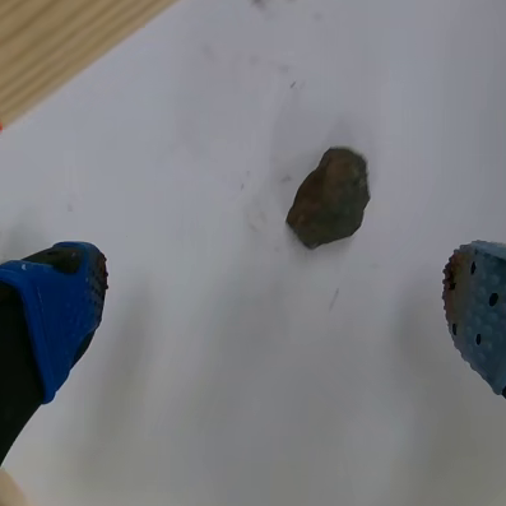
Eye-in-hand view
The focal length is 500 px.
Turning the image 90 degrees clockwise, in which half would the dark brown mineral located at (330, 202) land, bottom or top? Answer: bottom
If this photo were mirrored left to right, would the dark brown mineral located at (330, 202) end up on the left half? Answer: yes
